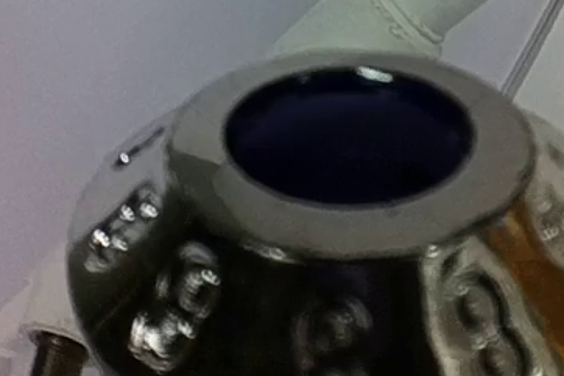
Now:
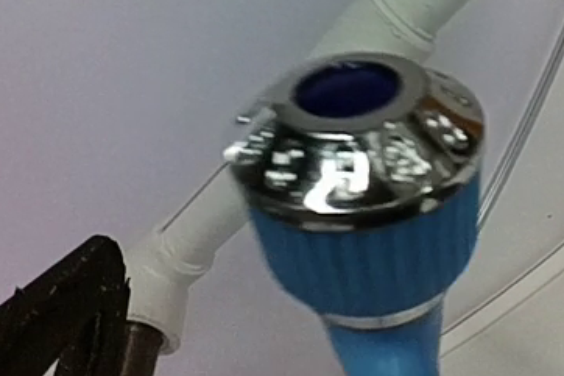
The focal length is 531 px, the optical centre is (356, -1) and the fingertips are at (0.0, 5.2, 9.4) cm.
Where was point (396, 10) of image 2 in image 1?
out of view
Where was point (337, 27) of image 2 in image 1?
[315, 13]
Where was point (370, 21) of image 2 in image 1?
[361, 10]
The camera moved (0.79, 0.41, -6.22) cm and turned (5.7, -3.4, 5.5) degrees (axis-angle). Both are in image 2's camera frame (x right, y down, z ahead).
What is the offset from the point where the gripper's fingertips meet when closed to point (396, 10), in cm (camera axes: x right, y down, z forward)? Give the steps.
In image 1: out of view, so can't triangulate
Depth by eye ≈ 17.8 cm
Right of the camera = (x − centre x) × depth / focal length = (396 − 356) × 17.8 / 531 = 1.3 cm
Down from the camera = (y − centre y) × depth / focal length = (10 − (-1)) × 17.8 / 531 = 0.4 cm
From the fingertips = (right, down, depth) − fingertips = (1.3, 0.4, 17.8) − (0.0, 5.2, 9.4) = (1.3, -4.8, 8.4) cm
If I closed now, would that point be between the fingertips? no
